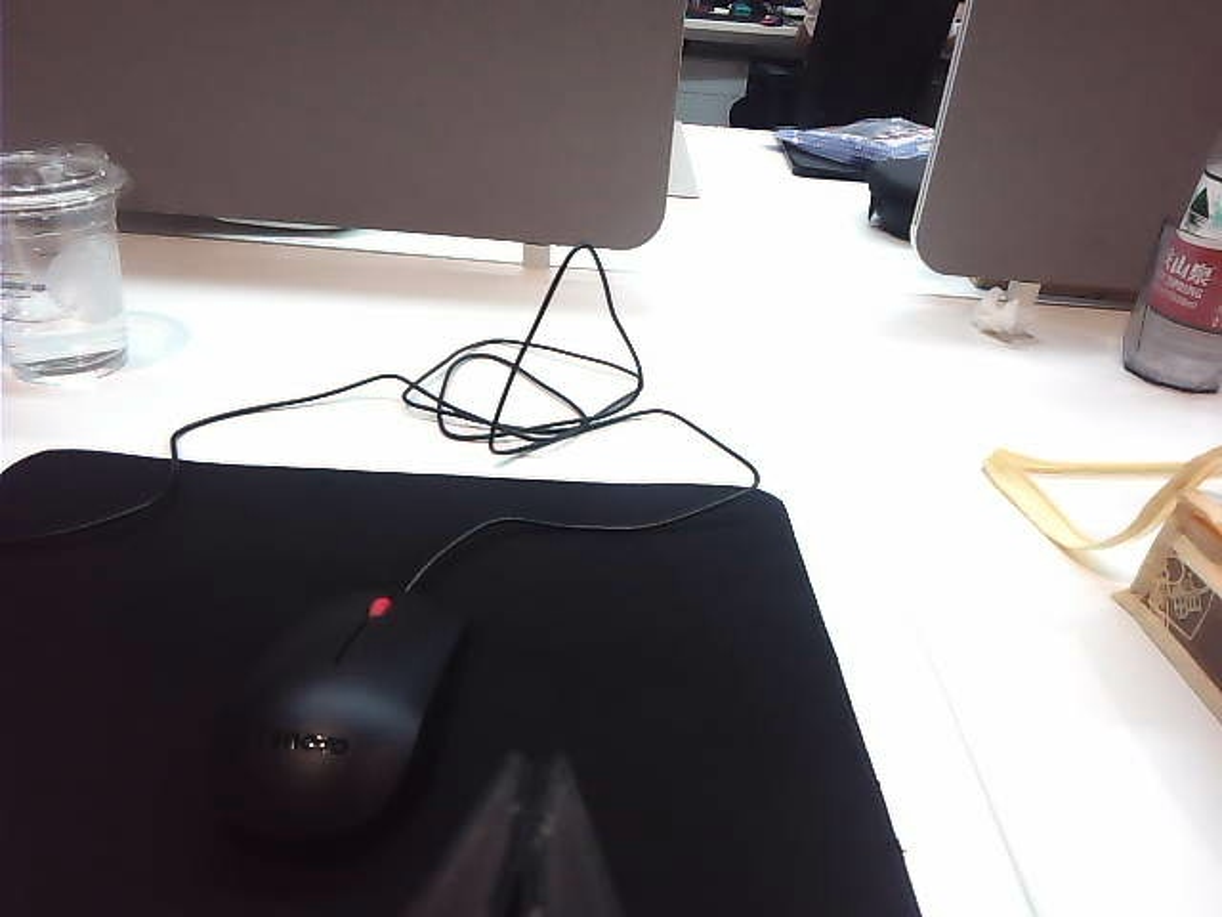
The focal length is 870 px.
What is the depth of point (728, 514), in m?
0.410
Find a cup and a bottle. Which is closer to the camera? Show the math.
Cup: pixel (62, 277), depth ≈ 45.1 cm
Bottle: pixel (1173, 335), depth ≈ 57.8 cm
Compare the depths: 45.1 < 57.8
Closer: cup
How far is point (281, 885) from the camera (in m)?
0.236
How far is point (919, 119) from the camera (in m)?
2.919
